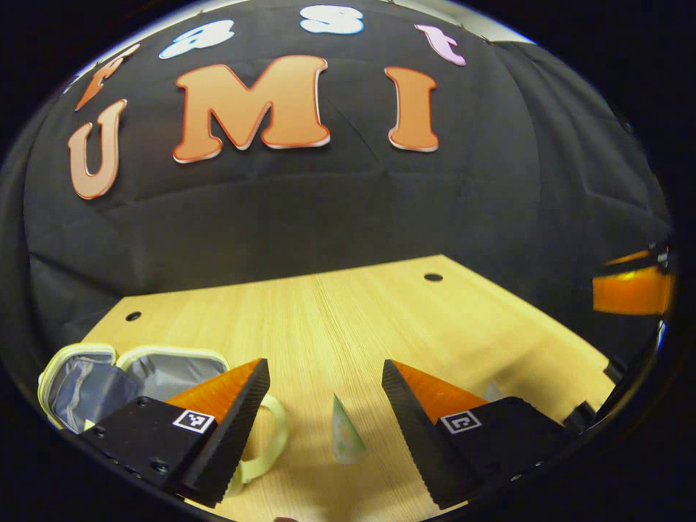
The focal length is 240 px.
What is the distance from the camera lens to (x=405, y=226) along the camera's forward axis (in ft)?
2.180

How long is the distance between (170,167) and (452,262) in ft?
2.861

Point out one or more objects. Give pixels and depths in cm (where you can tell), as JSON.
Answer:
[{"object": "pale cone-shaped skin care tube", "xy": [344, 435]}, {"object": "small suitcase", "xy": [82, 377]}, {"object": "looped handle", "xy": [275, 446]}, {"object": "wooden table", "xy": [336, 319], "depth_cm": 45.7}]

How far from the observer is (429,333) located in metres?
0.400

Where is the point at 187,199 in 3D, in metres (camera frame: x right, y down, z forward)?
(-0.386, -0.176, 0.448)

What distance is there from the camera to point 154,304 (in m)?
0.484

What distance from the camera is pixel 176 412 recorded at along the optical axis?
5.3cm

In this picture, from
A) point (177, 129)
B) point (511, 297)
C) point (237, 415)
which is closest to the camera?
point (237, 415)

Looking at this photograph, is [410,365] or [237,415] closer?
[237,415]

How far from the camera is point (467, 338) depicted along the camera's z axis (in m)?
0.375

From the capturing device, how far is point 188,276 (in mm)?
540

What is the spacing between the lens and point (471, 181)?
643mm

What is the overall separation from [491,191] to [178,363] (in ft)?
3.223

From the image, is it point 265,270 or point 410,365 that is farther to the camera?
point 265,270

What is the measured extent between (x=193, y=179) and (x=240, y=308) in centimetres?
37.4

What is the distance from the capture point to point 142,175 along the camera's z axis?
1.190 ft

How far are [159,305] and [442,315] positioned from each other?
0.727 metres

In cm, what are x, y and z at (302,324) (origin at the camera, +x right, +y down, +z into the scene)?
(-8.9, 14.5, 44.3)
